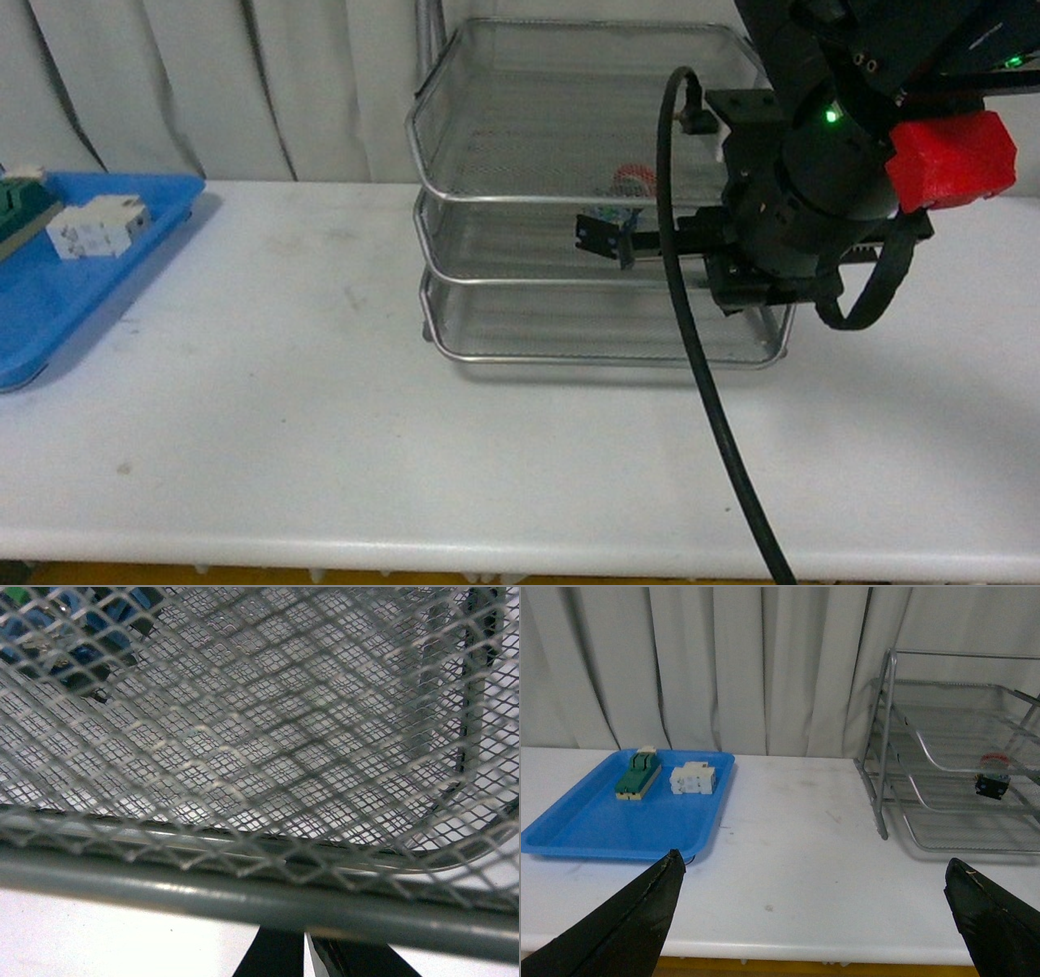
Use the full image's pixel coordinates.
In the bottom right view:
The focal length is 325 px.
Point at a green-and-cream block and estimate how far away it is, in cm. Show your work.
Location: (637, 771)
Endpoints: (627, 769), (652, 782)
Size in the image = sqrt((652 - 627)**2 + (782 - 769)**2) = 28 px
Physical size ~ 5.4 cm
Depth = focal length * physical size / size in the image = 325 * 5.4 / 28 = 62.7 cm
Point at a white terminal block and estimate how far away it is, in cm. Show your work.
Location: (693, 778)
Endpoints: (670, 778), (715, 778)
Size in the image = 715 - 670 = 45 px
Physical size ~ 8.1 cm
Depth = focal length * physical size / size in the image = 325 * 8.1 / 45 = 58.5 cm
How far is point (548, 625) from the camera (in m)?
0.59
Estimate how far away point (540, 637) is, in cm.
60.7
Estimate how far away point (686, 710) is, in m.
0.69
